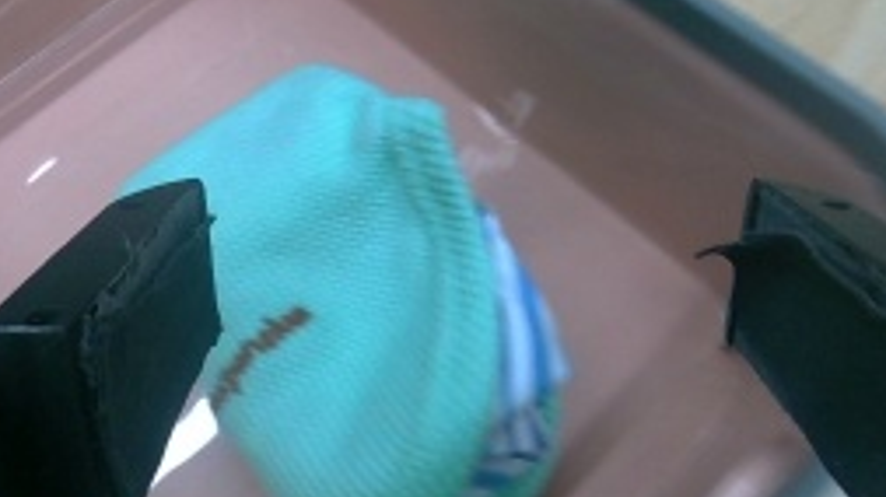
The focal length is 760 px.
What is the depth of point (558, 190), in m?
0.242
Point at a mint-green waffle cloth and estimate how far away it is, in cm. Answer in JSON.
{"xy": [351, 369], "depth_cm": 17.8}
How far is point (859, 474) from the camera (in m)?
0.081
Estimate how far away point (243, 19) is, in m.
0.276
